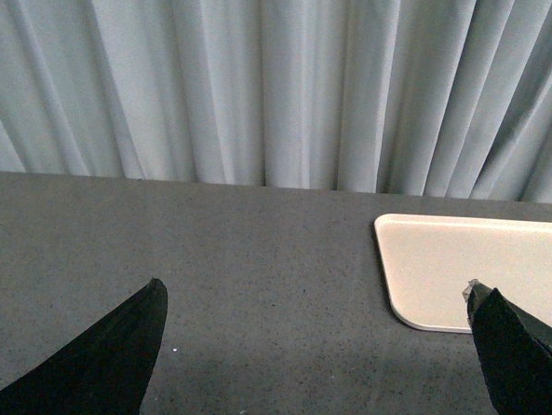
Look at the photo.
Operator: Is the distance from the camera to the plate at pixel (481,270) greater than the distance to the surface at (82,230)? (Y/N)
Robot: N
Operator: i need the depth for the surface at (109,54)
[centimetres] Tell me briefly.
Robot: The camera is 55.7 centimetres from the surface at (109,54).
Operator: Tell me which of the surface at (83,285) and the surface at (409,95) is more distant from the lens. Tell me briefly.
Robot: The surface at (409,95), I'd say.
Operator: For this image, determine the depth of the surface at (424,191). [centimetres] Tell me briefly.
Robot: Its depth is about 66.4 centimetres.
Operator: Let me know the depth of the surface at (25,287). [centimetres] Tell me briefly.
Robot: 45.2 centimetres or so.
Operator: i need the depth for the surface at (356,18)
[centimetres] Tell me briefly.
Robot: Close to 52.6 centimetres.
